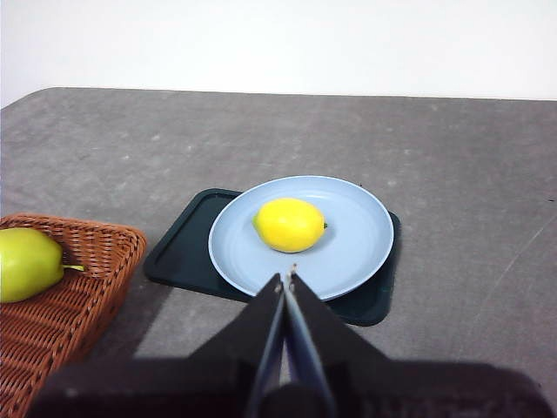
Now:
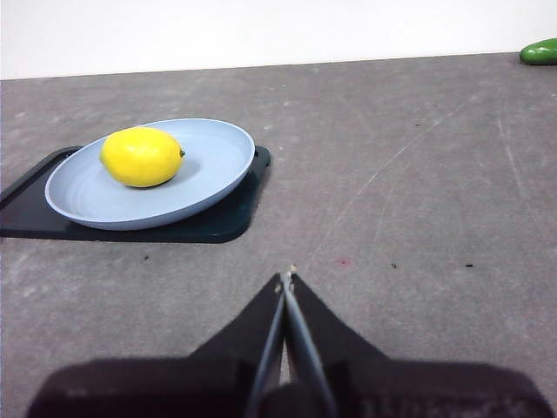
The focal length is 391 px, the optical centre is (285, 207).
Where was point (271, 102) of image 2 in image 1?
[390, 148]
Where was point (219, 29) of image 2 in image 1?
[339, 59]
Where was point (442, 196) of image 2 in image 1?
out of view
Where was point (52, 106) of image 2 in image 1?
[183, 130]
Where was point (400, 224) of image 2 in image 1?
[542, 333]
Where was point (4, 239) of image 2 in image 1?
[172, 289]
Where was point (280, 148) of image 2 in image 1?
[408, 213]
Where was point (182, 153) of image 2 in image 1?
[325, 226]
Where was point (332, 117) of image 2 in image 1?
[458, 178]
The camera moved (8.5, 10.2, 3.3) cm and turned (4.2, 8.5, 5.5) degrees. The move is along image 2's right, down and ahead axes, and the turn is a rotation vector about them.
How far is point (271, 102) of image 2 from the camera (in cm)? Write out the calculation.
In image 1: (390, 148)
Lens distortion: small
Corrected for the turn = (390, 148) rotated by (-4.2, -8.5, -5.5) degrees = (325, 172)
Disparity in y = 172 - 102 = 70 px
Pixels from centre = 172 - 207 = -35 px
Depth = (focal length * move down - pixels from centre * move ahead) / disparity = (391 * 10.2 - (-35) * 3.3) / 70 = (3988.2 - (-115.5)) / 70 = 4103.7 / 70 = 58.6 cm
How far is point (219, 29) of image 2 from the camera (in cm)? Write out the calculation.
In image 1: (339, 59)
Lens distortion: small
Corrected for the turn = (339, 59) rotated by (-4.2, -8.5, -5.5) degrees = (268, 90)
Disparity in y = 90 - 29 = 61 px
Pixels from centre = 90 - 207 = -117 px
Depth = (focal length * move down - pixels from centre * move ahead) / disparity = (391 * 10.2 - (-117) * 3.3) / 61 = (3988.2 - (-386.1)) / 61 = 4374.3 / 61 = 71.7 cm
